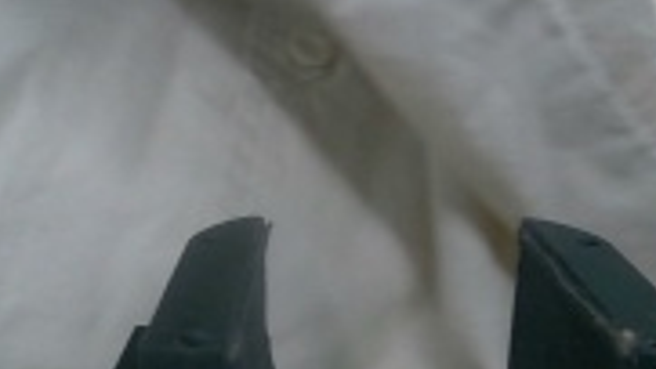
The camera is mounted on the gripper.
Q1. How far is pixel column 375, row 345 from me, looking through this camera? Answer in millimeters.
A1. About 171 mm

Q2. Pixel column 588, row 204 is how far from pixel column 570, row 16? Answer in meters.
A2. About 0.028 m

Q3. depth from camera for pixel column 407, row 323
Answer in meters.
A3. About 0.173 m

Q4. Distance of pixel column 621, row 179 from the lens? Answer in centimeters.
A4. About 11.8 cm

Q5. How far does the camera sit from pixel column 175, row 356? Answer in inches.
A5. About 2.8 in

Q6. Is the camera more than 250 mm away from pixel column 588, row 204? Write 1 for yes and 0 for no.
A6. 0

